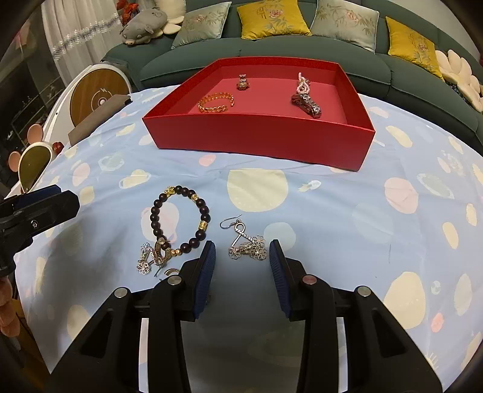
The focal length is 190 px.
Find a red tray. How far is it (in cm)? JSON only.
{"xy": [262, 125], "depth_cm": 15.0}
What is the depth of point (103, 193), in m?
0.191
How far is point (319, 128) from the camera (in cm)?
13.5
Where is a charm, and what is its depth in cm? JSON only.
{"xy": [242, 85], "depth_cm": 28.4}
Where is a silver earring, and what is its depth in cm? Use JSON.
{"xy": [254, 247], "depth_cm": 13.2}
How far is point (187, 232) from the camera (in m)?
0.147
